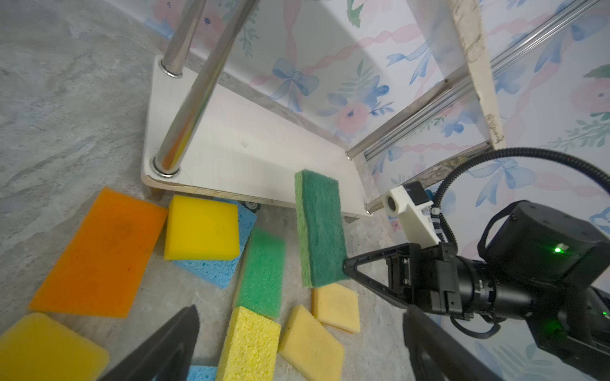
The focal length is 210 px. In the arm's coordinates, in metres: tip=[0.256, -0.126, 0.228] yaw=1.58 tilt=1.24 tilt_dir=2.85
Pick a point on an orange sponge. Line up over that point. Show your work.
Orange sponge: at (92, 282)
Spot straight below the gripper: (162, 352)
Error right in the picture ~ -0.083 m
Error up in the picture ~ 0.047 m
Picture right, in the arm's axes = (cos(yaw), sin(yaw)) = (cos(1.58), sin(1.58)) = (-0.009, 1.000)
Picture up, in the arm's axes = (-sin(yaw), cos(yaw)) = (-1.000, -0.009)
Move = error right * picture right + error up * picture up = -0.083 * (-0.009, 1.000) + 0.047 * (-1.000, -0.009) = (-0.046, -0.083) m
Goal = tip + move = (0.256, -0.126) + (-0.046, -0.083) = (0.210, -0.209) m
Length of the move = sqrt((-0.046)**2 + (-0.083)**2) = 0.095 m
Lined up before moving (within 0.02 m)? 0.095 >= 0.02, so no
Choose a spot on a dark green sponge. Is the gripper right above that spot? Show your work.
Dark green sponge: at (316, 188)
Spot straight below the gripper: (162, 352)
Error right in the picture ~ 0.069 m
Error up in the picture ~ 0.138 m
Picture right, in the arm's axes = (cos(yaw), sin(yaw)) = (cos(1.58), sin(1.58)) = (-0.009, 1.000)
Picture up, in the arm's axes = (-sin(yaw), cos(yaw)) = (-1.000, -0.009)
Move = error right * picture right + error up * picture up = 0.069 * (-0.009, 1.000) + 0.138 * (-1.000, -0.009) = (-0.139, 0.068) m
Goal = tip + move = (0.256, -0.126) + (-0.139, 0.068) = (0.117, -0.058) m
Length of the move = sqrt((-0.139)**2 + 0.068**2) = 0.155 m
Lined up (within 0.02 m)? 0.155 >= 0.02, so no
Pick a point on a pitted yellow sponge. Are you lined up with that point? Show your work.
Pitted yellow sponge: at (202, 236)
Spot straight below the gripper: (162, 352)
Error right in the picture ~ -0.004 m
Error up in the picture ~ 0.110 m
Picture right, in the arm's axes = (cos(yaw), sin(yaw)) = (cos(1.58), sin(1.58)) = (-0.009, 1.000)
Picture up, in the arm's axes = (-sin(yaw), cos(yaw)) = (-1.000, -0.009)
Move = error right * picture right + error up * picture up = -0.004 * (-0.009, 1.000) + 0.110 * (-1.000, -0.009) = (-0.110, -0.005) m
Goal = tip + move = (0.256, -0.126) + (-0.110, -0.005) = (0.146, -0.131) m
Length of the move = sqrt((-0.110)**2 + (-0.005)**2) = 0.110 m
Lined up (within 0.02 m)? 0.110 >= 0.02, so no
